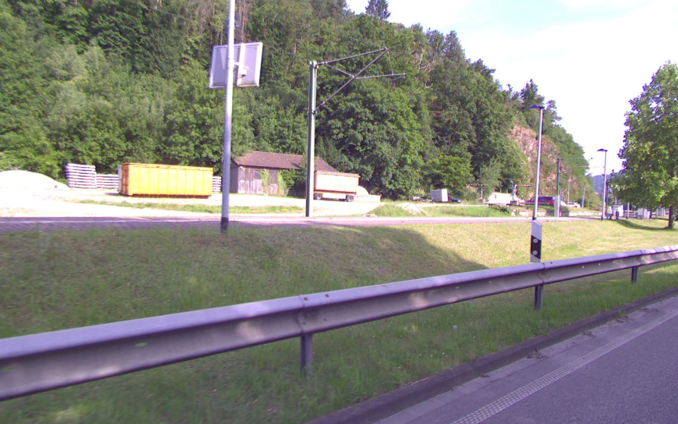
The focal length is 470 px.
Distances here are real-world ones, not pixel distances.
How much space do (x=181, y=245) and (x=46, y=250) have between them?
165 centimetres

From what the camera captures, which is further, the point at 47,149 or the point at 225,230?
the point at 47,149

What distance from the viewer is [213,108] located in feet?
202

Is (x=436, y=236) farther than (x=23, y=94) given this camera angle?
No

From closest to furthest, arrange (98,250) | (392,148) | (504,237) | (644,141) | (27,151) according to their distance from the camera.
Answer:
(98,250)
(504,237)
(644,141)
(27,151)
(392,148)

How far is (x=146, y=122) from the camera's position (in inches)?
2397

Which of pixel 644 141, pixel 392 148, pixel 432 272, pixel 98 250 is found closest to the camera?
pixel 98 250

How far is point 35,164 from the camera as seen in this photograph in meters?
54.0

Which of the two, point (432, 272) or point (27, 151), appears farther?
point (27, 151)

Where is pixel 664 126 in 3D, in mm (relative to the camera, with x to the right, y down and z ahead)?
(23073, -5856, 33523)

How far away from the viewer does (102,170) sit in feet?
195

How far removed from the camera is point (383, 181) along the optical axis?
7452 cm

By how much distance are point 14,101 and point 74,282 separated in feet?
217

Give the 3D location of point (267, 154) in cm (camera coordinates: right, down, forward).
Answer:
(-1016, -792, 6611)

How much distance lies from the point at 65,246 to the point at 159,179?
112 ft

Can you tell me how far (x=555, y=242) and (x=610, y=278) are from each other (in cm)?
652

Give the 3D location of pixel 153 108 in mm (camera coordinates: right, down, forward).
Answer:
(-24627, -13210, 60976)

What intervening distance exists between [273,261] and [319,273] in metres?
0.70

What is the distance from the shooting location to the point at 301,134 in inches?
2952

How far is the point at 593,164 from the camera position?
55497 millimetres

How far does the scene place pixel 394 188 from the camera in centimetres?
7749

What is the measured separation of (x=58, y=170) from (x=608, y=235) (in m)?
59.3

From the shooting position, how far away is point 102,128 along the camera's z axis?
194ft
